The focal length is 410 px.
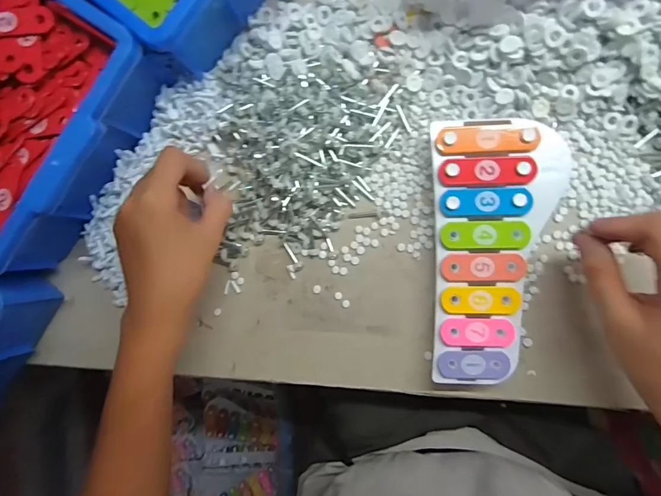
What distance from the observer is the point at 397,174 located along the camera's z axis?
39.2 cm

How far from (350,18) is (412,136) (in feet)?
0.42

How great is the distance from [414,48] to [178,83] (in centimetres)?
22.9

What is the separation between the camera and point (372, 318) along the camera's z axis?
0.39 metres

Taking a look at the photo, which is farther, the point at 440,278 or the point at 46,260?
the point at 46,260

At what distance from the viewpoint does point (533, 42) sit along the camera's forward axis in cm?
33.7

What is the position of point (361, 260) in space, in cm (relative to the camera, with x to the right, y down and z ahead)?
(3.0, 1.2, 39.5)

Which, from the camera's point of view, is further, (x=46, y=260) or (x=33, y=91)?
(x=46, y=260)

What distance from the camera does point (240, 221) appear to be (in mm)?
409

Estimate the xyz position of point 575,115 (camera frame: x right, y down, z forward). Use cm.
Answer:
(21.9, -11.8, 36.4)

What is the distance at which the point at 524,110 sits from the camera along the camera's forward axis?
36.7 centimetres

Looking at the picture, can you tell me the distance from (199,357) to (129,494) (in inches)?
4.83

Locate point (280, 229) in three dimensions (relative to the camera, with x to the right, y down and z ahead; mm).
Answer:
(-49, -18, 401)

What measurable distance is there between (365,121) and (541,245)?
0.650 ft

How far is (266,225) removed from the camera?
40.3cm

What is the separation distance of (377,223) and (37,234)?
30.5 centimetres

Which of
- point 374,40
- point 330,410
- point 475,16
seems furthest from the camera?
point 330,410

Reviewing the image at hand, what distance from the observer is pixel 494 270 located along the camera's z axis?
344 millimetres

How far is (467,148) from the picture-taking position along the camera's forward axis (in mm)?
352

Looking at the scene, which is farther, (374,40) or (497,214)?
(374,40)

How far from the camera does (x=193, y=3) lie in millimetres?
321

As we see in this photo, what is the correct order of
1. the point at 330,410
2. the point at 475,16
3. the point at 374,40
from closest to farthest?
the point at 475,16, the point at 374,40, the point at 330,410

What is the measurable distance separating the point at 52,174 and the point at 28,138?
6.8 centimetres
